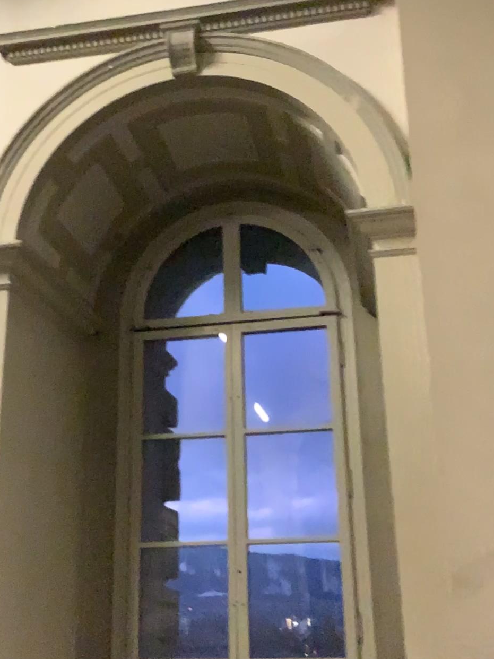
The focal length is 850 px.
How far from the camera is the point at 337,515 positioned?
452 centimetres

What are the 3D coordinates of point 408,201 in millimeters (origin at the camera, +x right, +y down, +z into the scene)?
(699, -554, 3711)

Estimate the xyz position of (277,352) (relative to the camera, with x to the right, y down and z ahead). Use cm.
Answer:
(17, 13, 487)

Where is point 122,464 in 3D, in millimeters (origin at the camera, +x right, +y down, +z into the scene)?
(-704, 759, 4763)

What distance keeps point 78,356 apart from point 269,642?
186 centimetres

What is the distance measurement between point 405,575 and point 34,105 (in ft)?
9.51

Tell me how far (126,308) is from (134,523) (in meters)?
1.23

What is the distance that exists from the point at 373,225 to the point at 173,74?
4.06ft

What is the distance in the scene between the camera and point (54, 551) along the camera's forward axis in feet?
14.0

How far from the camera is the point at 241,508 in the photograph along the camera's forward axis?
4627mm

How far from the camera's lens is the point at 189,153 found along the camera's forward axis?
4.79m

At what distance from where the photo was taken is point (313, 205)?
4.89 meters

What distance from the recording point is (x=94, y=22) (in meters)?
4.44

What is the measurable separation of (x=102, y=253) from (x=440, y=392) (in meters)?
2.32

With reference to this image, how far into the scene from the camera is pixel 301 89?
4.06m

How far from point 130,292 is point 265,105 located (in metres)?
1.38

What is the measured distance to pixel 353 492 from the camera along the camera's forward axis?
4.54m

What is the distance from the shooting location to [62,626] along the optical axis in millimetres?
4300
